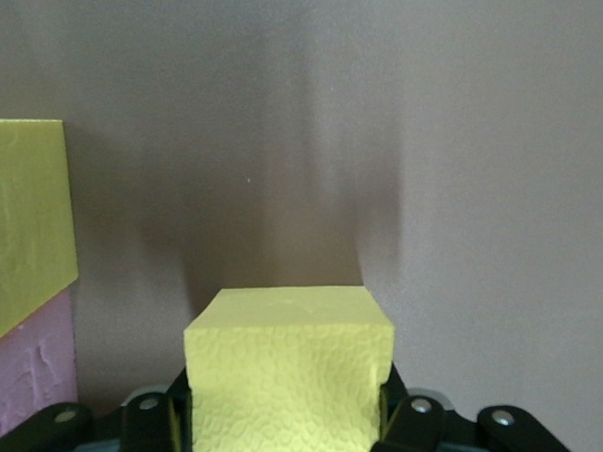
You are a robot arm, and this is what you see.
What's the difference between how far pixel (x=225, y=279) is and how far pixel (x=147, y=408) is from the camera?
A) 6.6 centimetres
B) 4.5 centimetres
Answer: A)
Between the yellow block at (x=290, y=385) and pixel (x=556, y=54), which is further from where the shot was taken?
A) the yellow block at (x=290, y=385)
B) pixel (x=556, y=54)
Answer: B)
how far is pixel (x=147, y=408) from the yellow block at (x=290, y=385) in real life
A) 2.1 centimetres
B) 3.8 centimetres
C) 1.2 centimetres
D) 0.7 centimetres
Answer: B)
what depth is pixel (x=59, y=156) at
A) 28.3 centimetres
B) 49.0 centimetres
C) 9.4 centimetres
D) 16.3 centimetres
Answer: D)
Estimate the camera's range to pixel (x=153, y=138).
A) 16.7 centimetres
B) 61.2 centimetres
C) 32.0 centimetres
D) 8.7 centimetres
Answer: A)
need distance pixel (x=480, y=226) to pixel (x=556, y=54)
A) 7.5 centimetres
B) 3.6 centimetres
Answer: A)
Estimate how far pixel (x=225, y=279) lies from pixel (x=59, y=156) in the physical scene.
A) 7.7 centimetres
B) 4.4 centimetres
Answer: A)
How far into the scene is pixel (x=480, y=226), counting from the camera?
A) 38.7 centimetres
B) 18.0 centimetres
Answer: B)
